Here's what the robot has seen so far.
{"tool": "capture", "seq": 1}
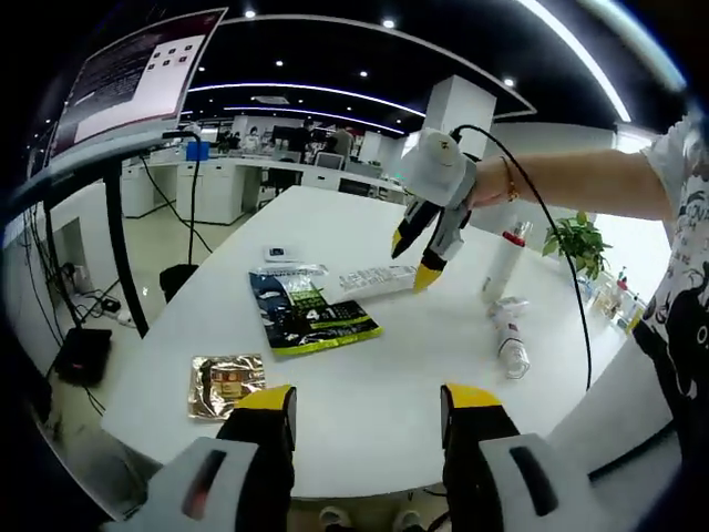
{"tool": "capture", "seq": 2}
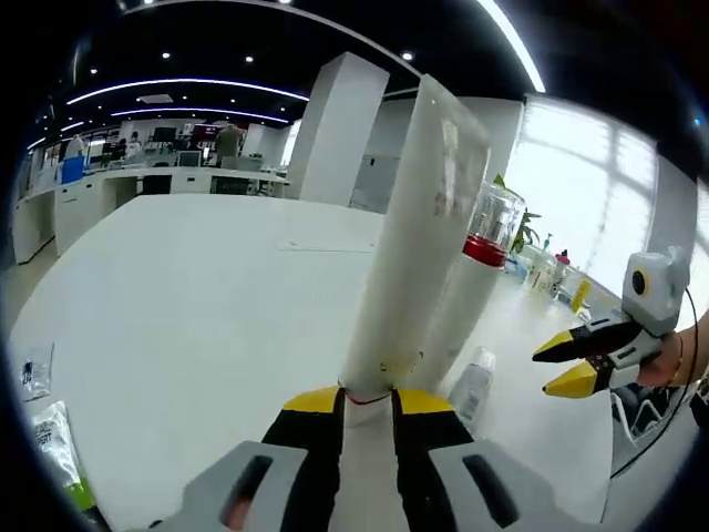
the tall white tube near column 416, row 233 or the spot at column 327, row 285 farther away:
The spot at column 327, row 285.
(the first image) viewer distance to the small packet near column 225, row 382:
145 millimetres.
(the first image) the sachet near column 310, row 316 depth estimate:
241 millimetres.
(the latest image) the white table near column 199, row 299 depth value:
200 millimetres.
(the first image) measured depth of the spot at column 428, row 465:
125 millimetres.
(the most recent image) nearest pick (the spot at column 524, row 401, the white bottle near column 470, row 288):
The white bottle near column 470, row 288.
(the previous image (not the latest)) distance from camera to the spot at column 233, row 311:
217 millimetres.
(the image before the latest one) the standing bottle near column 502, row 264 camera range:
348 millimetres.
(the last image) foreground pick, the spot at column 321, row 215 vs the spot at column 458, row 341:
The spot at column 458, row 341.
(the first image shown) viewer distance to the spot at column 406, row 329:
267 millimetres.
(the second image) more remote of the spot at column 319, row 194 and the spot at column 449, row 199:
The spot at column 319, row 194.
